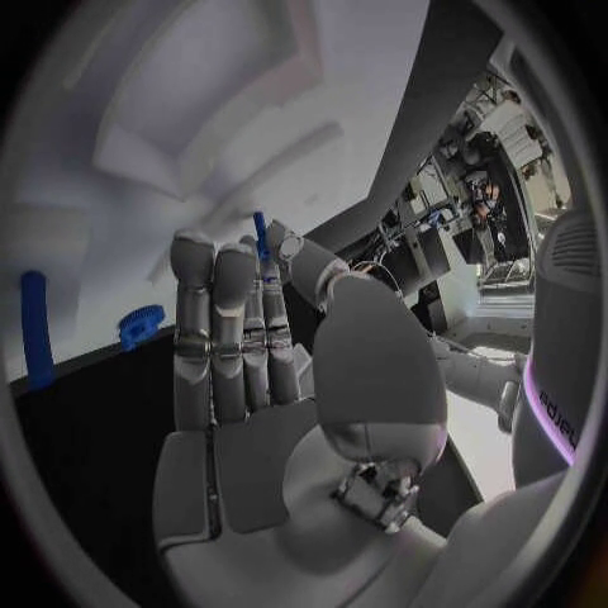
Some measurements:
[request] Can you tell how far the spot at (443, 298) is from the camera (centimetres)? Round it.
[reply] 269
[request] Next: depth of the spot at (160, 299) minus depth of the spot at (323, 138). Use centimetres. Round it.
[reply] 7
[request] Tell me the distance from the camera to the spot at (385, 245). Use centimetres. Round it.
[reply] 107
